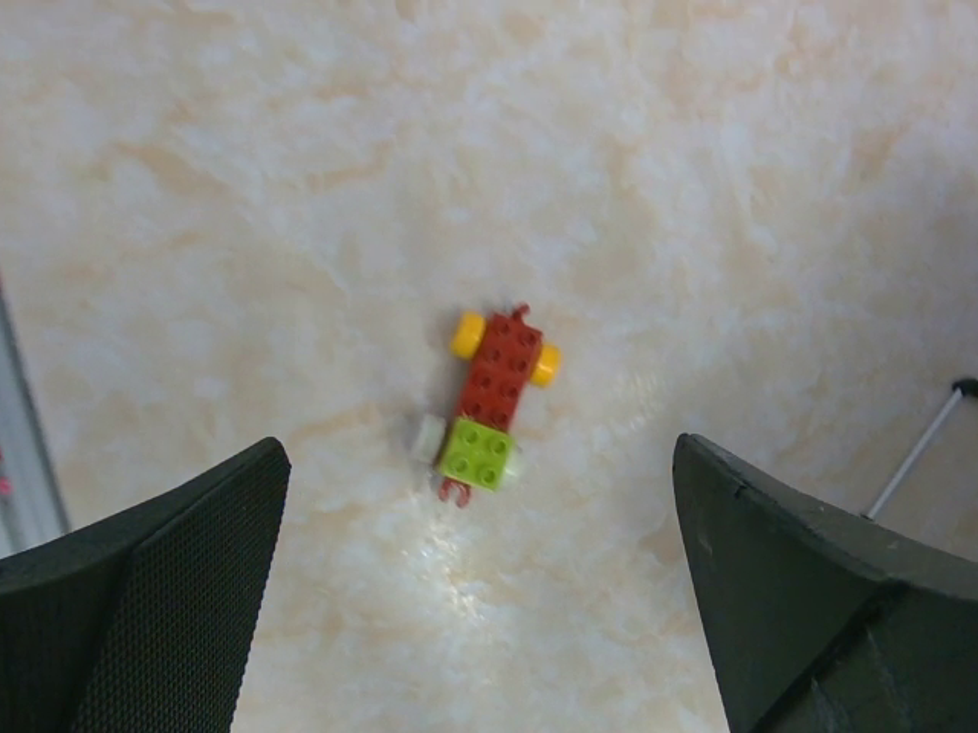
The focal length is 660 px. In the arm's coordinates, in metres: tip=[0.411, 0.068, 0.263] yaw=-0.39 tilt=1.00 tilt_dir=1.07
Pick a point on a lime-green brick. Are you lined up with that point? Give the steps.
Lime-green brick: at (480, 446)
Spot straight below the gripper: (408, 449)
Gap right in the image: about 0.035 m
Gap up in the image: about 0.001 m
Image right, in the arm's axes = (cos(yaw), sin(yaw)) = (cos(-0.39), sin(-0.39)) = (0.925, -0.380)
Image up, in the arm's axes = (-sin(yaw), cos(yaw)) = (0.380, 0.925)
Move = gap right * image right + gap up * image up = 0.035 * (0.925, -0.380) + 0.001 * (0.380, 0.925) = (0.033, -0.012) m
Goal = tip + move = (0.411, 0.068) + (0.033, -0.012) = (0.444, 0.056) m
Distance to move = sqrt(0.033^2 + (-0.012)^2) = 0.035 m
Lined up (within 0.02 m)? 0.035 >= 0.02, so no
